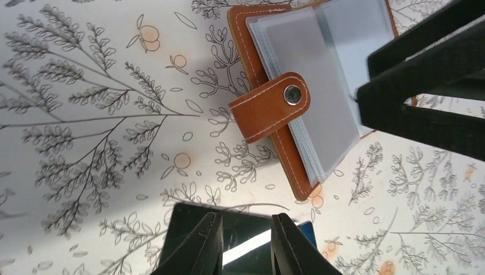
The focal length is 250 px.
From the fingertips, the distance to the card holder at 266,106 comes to 5.3 cm.
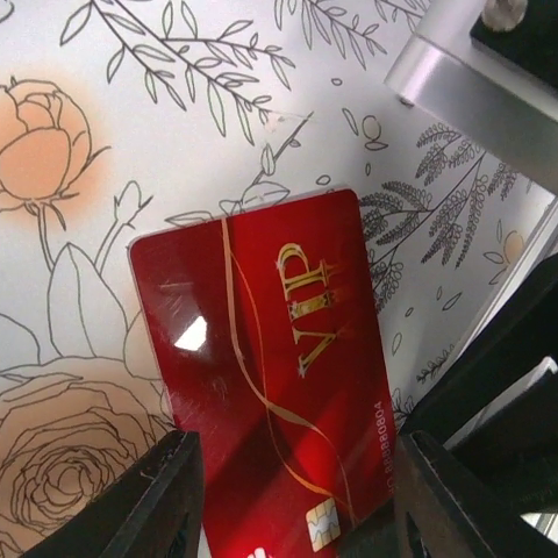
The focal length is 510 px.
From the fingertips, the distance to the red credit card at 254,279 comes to 3.6 cm.
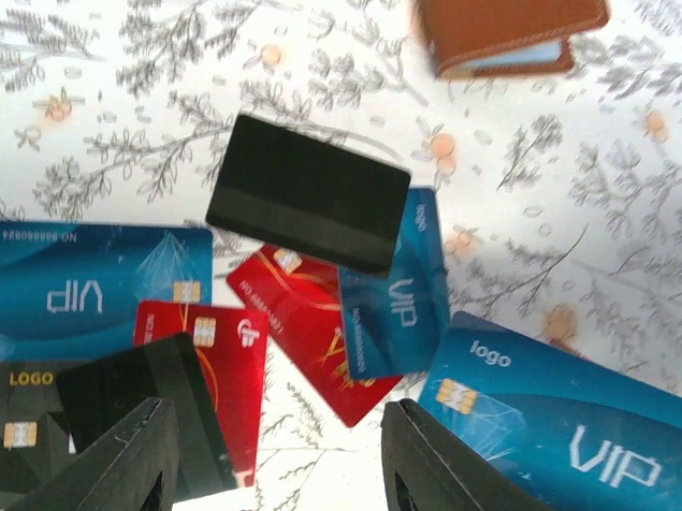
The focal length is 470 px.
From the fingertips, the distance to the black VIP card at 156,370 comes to 10.3 cm.
